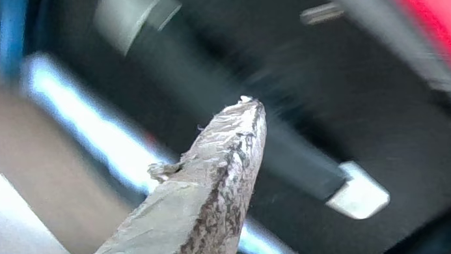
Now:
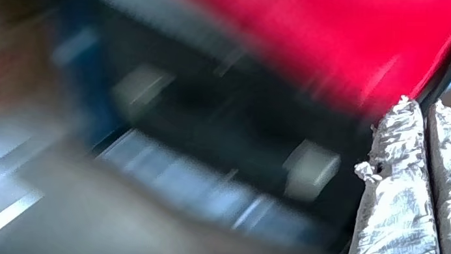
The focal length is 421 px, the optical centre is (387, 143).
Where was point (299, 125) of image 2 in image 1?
[372, 132]
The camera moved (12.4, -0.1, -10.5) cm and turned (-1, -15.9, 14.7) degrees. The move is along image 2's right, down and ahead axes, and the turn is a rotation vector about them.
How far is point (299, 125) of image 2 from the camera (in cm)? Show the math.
In image 1: (372, 132)
Lens distortion: small
With the camera's turn undone = (372, 132) rotated by (1, 15.9, -14.7) degrees = (486, 113)
Disparity in x = 486 - 299 = 187 px
Pixels from centre = 486 - 387 = 99 px
Depth = (focal length * move right - pixels from centre * move ahead) / disparity = (421 * 12.4 - 99 * (-10.5)) / 187 = (5220.4 - (-1039.5)) / 187 = 6259.9 / 187 = 33.5 cm
